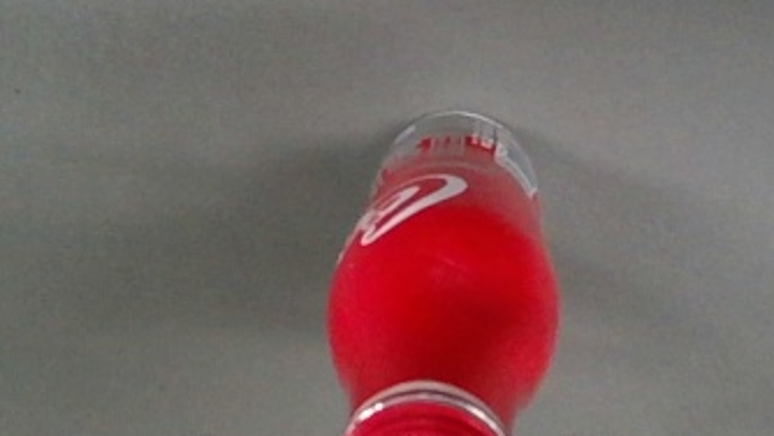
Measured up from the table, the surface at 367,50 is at 0 centimetres.
